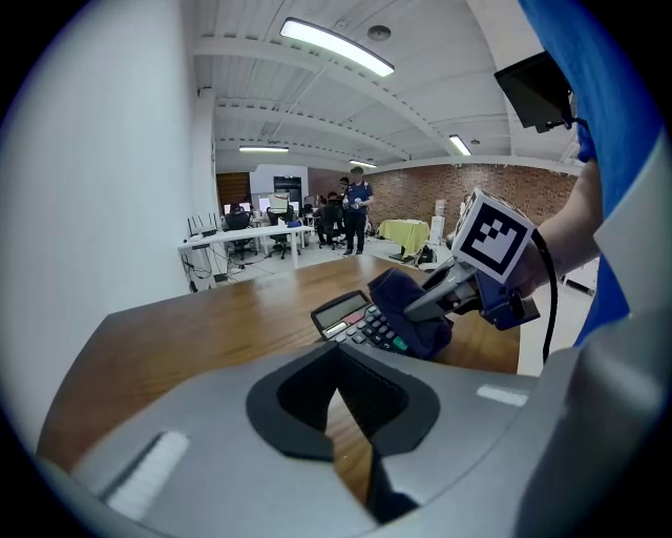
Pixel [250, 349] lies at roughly 23.1 centimeters from the camera.
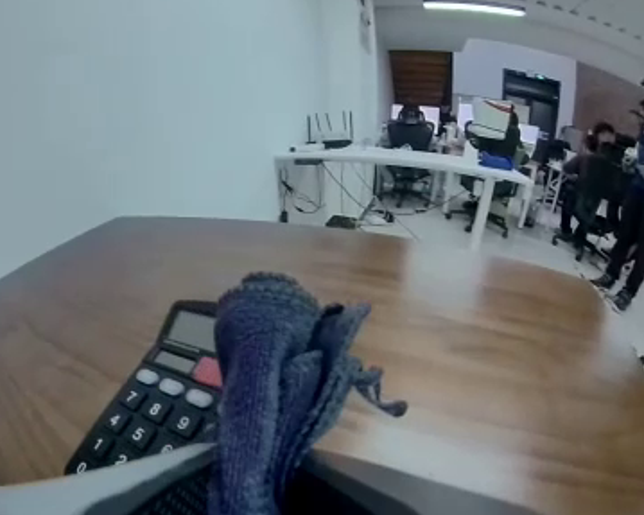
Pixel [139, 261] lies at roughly 36.7 centimeters from the camera.
